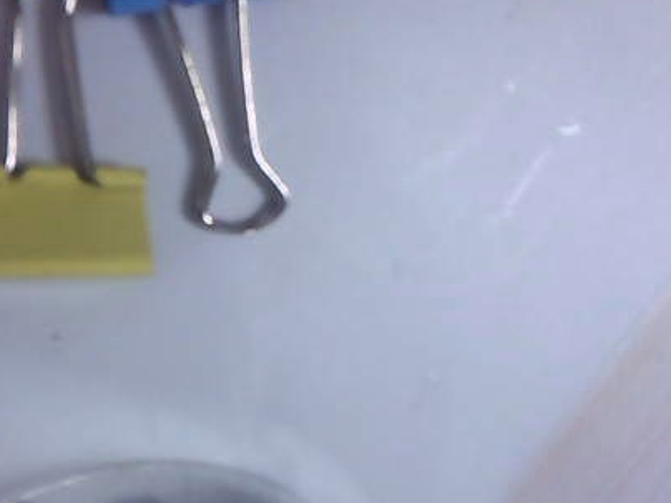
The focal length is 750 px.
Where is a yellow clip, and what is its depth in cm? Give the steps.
Location: (40, 223)
Endpoints: (48, 166), (48, 276)
Apparent size = 276 - 166 = 110 px
Real size: about 1.5 cm
Distance from the camera = focal length * real size / apparent size = 750 * 1.5 / 110 = 10.2 cm
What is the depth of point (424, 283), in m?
0.13
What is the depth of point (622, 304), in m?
0.15
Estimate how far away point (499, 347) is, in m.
0.14
